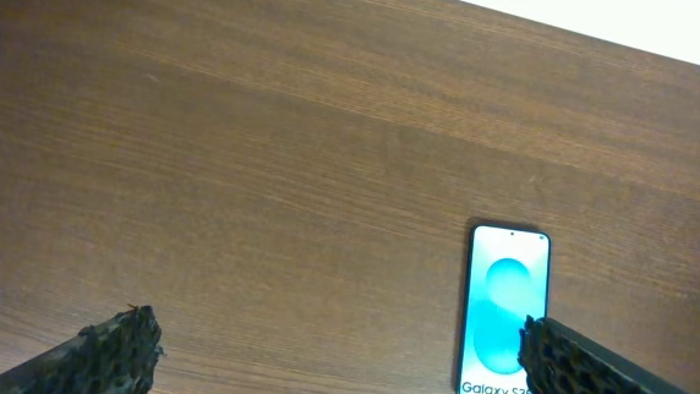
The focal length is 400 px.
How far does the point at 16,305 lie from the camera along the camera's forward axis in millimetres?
335

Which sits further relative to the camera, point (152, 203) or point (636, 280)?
point (636, 280)

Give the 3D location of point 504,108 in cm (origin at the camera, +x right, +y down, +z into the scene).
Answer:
(15.7, -9.0, 40.2)

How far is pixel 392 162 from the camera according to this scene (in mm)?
384

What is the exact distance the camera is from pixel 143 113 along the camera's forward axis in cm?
36.9

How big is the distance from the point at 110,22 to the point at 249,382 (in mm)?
362

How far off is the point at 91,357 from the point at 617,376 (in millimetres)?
93

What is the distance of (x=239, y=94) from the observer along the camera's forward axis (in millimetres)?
380

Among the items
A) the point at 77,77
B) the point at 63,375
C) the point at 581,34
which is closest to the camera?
the point at 63,375

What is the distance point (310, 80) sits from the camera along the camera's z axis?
0.389 m

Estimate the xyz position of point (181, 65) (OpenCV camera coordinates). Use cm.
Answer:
(-16.2, -12.7, 37.9)

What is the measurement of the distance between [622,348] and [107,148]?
0.518 m

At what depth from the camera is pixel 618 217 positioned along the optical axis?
0.396 metres

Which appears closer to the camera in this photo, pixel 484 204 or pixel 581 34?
pixel 484 204

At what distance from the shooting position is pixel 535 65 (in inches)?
16.25

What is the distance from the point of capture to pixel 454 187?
38.5 centimetres

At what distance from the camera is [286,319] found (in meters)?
0.353

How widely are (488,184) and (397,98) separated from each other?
0.404ft

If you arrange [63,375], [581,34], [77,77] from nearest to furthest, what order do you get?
[63,375]
[77,77]
[581,34]

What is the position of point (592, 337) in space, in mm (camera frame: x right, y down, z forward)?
(230, 133, 375)

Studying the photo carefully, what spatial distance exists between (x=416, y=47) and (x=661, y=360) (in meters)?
0.385

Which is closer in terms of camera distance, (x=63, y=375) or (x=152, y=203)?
(x=63, y=375)

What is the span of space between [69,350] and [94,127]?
360 mm
